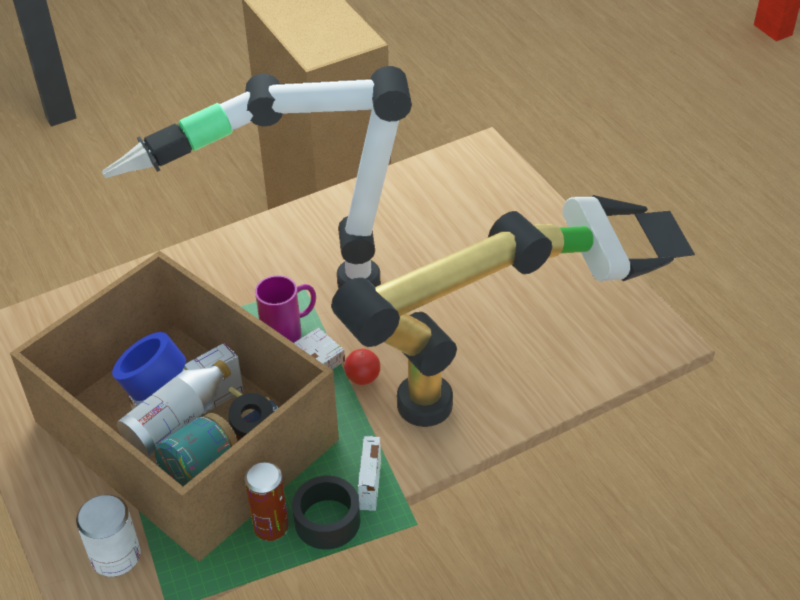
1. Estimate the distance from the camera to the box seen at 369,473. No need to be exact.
183 cm
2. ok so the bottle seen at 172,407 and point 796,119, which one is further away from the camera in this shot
point 796,119
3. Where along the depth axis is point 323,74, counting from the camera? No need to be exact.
299 cm
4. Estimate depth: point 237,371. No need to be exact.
198 cm
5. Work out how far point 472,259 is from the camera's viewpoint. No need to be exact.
183 cm
